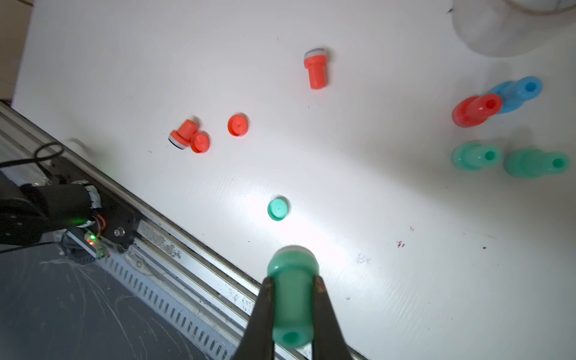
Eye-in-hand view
> How far is the green stamp at (293, 299) from me, looking through this camera? Roughly is fine.
8cm
> The point at (259, 160) is how far from the camera? Roughly is fine.
27cm
> For this image, determine the depth of the point at (418, 123). Roughly is fine.
22cm
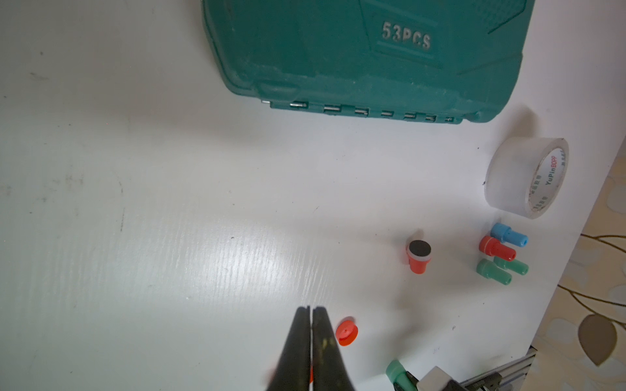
> How far is the red stamp at (418, 253) from me, looking through this camera? Roughly is fine.
25cm
> The point at (374, 305) is how far from the camera? Roughly is fine.
27cm
> For this image, determine the depth of the loose red cap at (346, 331). Roughly is fine.
25cm
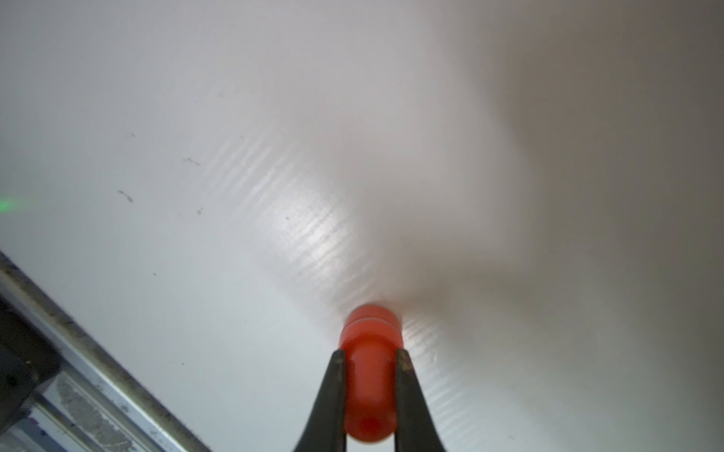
> How far is the counter at (195, 115) from me, looking through this camera? Roughly is fine.
10cm
> The red stamp at (370, 330) is how far from the camera? Roughly is fine.
10cm
> For this image, determine the depth of the point at (112, 42). Roughly is fine.
10cm
